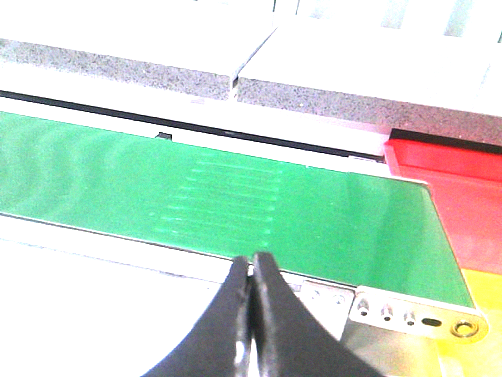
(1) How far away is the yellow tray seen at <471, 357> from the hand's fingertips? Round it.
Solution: around 26 cm
